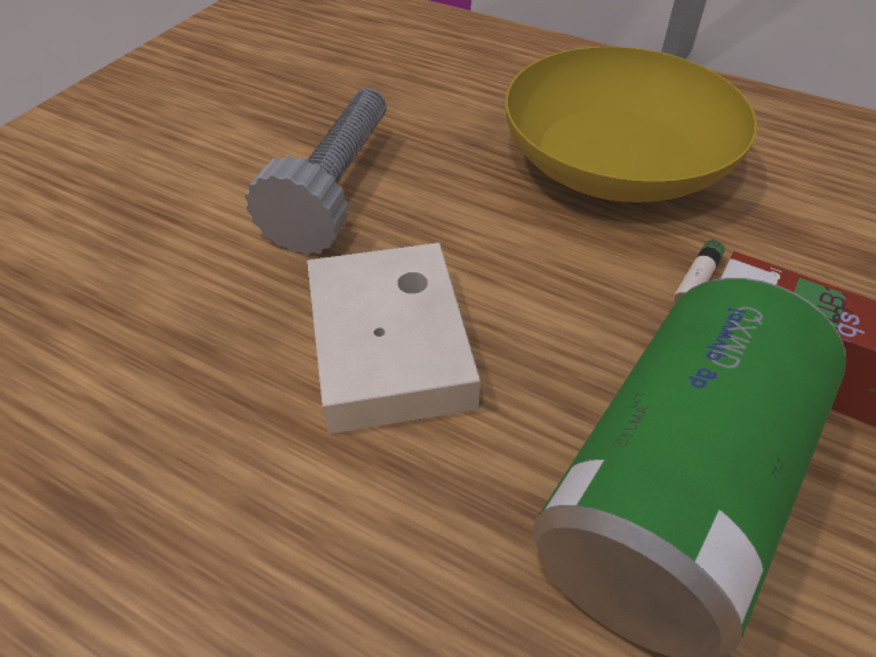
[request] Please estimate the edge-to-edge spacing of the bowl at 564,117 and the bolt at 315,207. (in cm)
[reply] 7.0
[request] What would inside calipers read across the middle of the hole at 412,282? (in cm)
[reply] 1.4
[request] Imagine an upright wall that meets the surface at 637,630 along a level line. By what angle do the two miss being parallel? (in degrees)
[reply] 0
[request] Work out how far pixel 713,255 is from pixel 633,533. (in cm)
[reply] 19.5
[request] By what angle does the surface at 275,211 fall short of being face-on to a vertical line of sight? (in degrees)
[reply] 90
